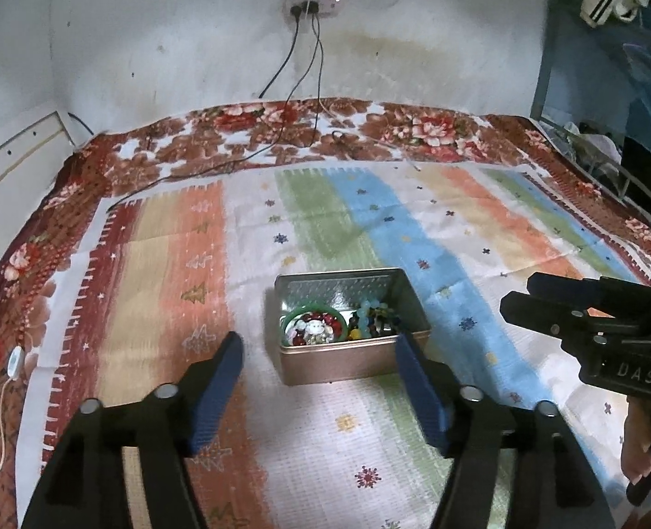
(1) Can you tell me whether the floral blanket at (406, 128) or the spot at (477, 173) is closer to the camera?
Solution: It's the spot at (477, 173).
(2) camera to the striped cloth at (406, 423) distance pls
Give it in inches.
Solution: About 9.6 inches.
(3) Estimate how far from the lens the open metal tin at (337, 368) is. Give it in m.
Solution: The camera is 0.257 metres from the open metal tin at (337, 368).
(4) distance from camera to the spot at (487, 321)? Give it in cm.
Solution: Depth: 33.2 centimetres.
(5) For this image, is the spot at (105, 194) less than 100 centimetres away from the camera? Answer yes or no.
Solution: yes
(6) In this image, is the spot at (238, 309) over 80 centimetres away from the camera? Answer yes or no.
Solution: no
